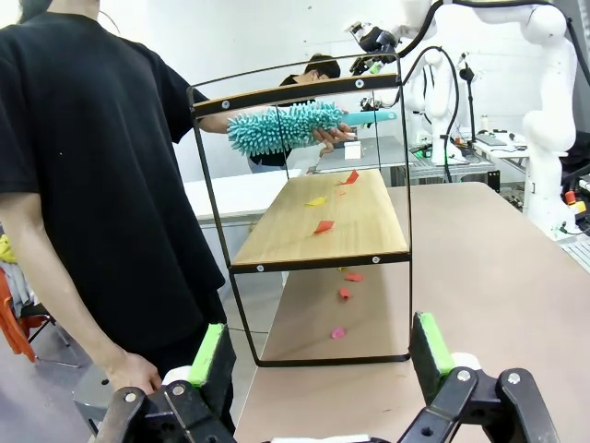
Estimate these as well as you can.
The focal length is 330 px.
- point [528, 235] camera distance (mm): 636
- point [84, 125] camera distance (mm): 366
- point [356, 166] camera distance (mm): 1914
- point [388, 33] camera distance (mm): 793
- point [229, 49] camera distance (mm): 3030
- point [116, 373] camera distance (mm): 402
